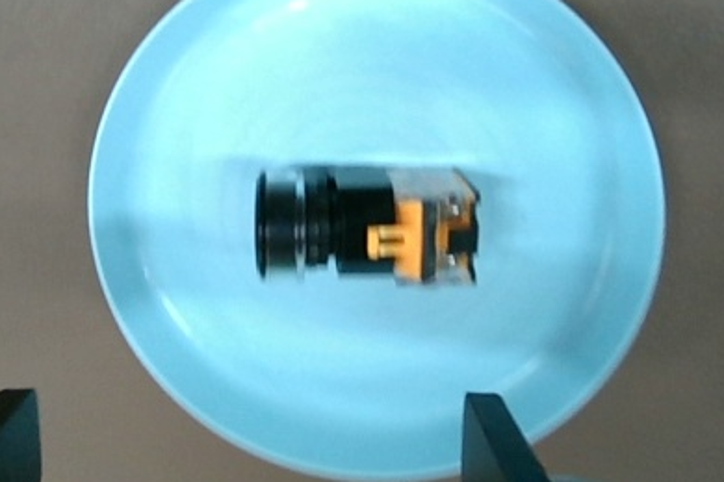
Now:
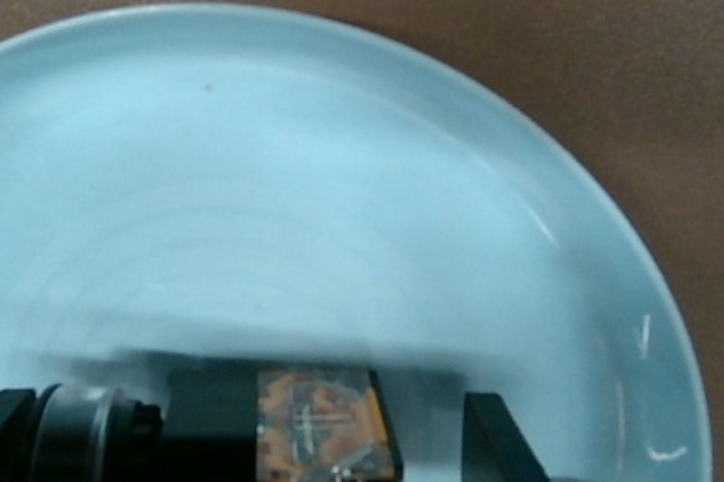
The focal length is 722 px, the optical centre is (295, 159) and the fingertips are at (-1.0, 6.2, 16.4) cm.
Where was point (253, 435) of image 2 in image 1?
[390, 185]
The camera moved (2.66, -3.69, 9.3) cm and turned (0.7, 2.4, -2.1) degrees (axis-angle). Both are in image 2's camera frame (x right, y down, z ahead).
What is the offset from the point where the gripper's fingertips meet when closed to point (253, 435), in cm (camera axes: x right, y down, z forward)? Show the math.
Same point in image 1: (390, 185)
Lens distortion: small
Without the rotation = (390, 185) rotated by (-0.7, -2.4, 2.1) degrees = (358, 197)
Disparity in y = 197 − 435 = -238 px
Pixels from centre = 197 − 159 = 38 px
Depth = (focal length × move down − pixels from centre × move ahead) / disparity = (722 × (-3.69) − 38 × 9.3) / (-238) = (-2664.18 − 353.4) / (-238) = -3017.58 / (-238) = 12.7 cm
Right of the camera = (x − centre x) × depth / focal length = (253 − 295) × 12.7 / 722 = -0.7 cm
Down from the camera = (y − centre y) × depth / focal length = (435 − 159) × 12.7 / 722 = 4.9 cm
From the fingertips = (right, down, depth) − fingertips = (-0.7, 4.9, 12.7) − (-1.0, 6.2, 16.4) = (0.3, -1.3, -3.7) cm
Between the fingers? maybe
